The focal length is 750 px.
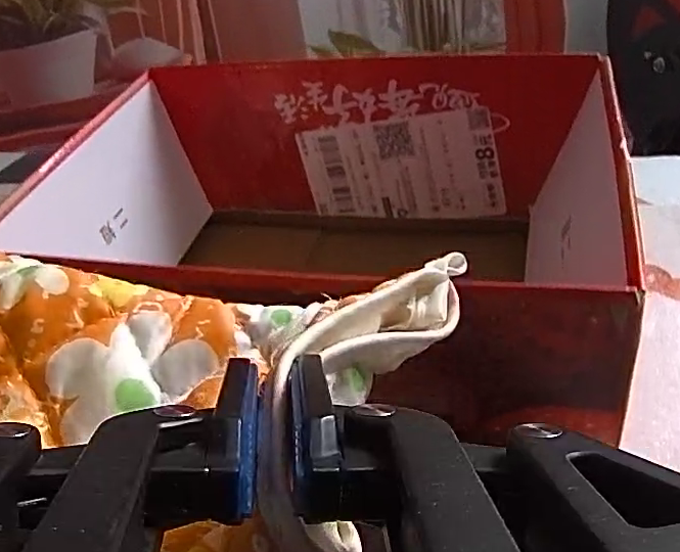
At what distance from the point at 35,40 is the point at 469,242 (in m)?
0.649

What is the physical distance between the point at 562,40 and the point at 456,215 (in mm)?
680

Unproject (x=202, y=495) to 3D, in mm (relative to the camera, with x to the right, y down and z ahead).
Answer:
(-17, 28, 93)

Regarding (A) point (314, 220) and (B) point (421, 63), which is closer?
(B) point (421, 63)

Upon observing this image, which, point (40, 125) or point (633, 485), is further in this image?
point (40, 125)

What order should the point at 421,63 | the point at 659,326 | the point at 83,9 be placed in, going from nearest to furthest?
the point at 659,326 → the point at 421,63 → the point at 83,9

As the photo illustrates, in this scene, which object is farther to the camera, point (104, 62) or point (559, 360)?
point (104, 62)

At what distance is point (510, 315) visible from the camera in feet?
0.891

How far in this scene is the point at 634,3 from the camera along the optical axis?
122.0 cm

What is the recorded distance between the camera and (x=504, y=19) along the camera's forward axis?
101.7 cm

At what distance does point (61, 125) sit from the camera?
3.082 feet

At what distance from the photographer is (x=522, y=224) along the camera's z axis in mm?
495

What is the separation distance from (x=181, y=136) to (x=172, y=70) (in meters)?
0.051

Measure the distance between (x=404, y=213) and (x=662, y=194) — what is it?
20.2 cm

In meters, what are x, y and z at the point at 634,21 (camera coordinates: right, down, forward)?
(0.534, -0.438, 1.240)

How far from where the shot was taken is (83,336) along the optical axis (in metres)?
0.231

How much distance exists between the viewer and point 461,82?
45.6 centimetres

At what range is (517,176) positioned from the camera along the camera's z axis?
0.482 metres

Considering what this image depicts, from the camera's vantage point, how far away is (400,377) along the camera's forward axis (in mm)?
302

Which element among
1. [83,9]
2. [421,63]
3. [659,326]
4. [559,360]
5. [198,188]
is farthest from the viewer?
[83,9]

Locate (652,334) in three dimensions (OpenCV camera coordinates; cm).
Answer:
(18.1, 3.7, 41.7)

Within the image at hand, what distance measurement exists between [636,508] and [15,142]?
990mm

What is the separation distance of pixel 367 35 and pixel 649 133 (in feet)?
2.001
